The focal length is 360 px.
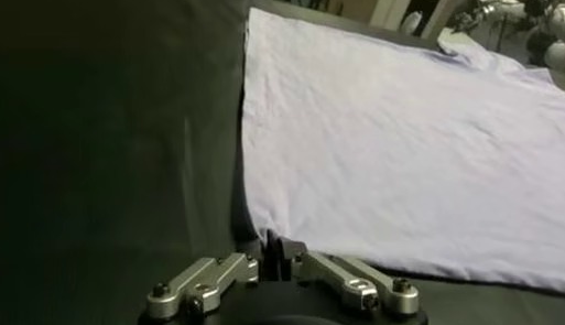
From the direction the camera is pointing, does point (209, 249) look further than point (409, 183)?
No

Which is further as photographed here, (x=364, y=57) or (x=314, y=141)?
(x=364, y=57)

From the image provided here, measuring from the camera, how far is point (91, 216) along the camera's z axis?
0.217 meters

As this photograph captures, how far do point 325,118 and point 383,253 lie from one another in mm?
152

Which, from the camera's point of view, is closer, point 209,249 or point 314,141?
point 209,249

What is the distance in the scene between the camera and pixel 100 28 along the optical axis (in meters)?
0.392

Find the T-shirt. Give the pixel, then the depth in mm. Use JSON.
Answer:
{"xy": [421, 145], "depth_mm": 376}

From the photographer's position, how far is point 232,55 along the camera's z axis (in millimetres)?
424

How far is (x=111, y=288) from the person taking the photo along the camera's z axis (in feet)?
0.619

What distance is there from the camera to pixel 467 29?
213.1 cm

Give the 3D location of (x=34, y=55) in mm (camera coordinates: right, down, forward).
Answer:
(-233, -101, 322)

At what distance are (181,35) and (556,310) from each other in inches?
17.17

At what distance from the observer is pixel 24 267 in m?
0.184

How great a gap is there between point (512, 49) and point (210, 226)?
4.303 metres

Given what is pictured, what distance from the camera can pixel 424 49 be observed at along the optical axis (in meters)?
0.608

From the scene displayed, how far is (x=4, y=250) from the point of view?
186mm

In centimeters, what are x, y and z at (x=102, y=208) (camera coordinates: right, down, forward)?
(-11.5, 3.0, 22.3)

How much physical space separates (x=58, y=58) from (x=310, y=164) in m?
0.257
